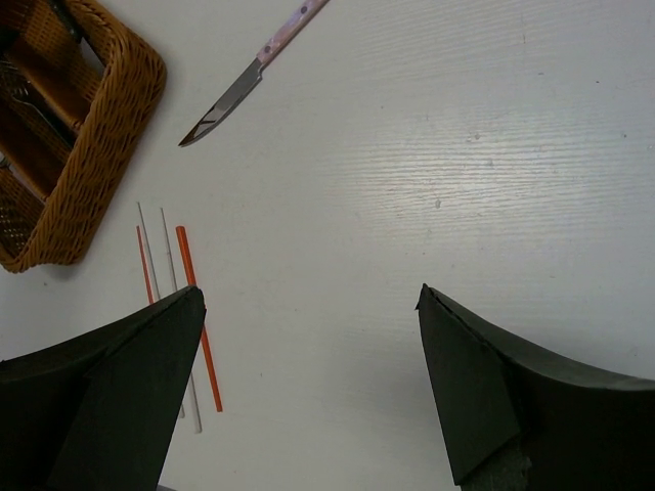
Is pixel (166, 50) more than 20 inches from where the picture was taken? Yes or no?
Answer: no
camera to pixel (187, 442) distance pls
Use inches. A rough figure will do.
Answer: Estimated at 16 inches.
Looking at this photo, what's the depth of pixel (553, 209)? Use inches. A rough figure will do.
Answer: Pixel (553, 209) sits about 11 inches away.
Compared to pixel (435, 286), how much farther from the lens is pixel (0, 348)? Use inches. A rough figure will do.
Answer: Pixel (0, 348) is 9 inches farther back.
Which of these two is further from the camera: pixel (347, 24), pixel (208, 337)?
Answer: Pixel (208, 337) sits farther back.
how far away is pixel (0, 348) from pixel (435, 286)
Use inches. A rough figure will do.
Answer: Estimated: 23 inches.
